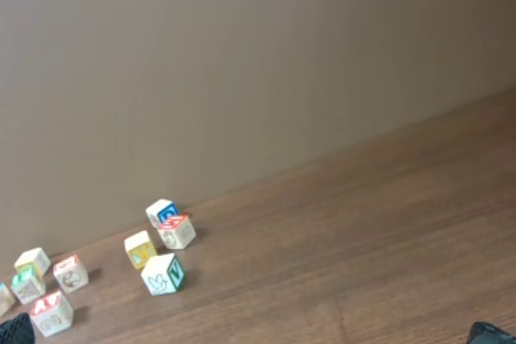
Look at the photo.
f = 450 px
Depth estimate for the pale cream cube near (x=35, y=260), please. 23.4 in
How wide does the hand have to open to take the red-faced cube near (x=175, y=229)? 1.5 in
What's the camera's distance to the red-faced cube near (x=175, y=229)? 20.9 in
